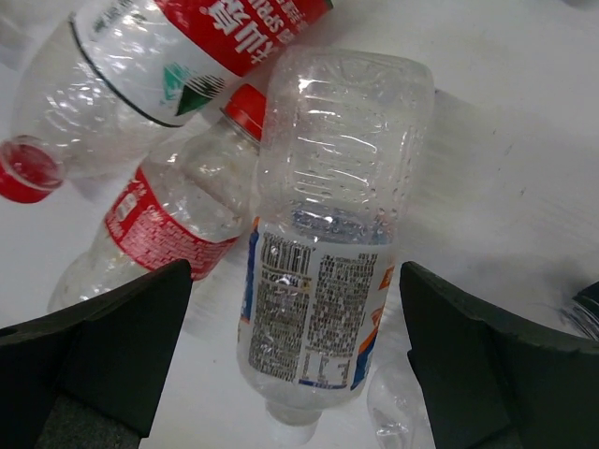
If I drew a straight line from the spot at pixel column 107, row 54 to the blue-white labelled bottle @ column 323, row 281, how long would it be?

Taking depth into account, the spot at pixel column 107, row 54 and the blue-white labelled bottle @ column 323, row 281 are 12.0 centimetres apart.

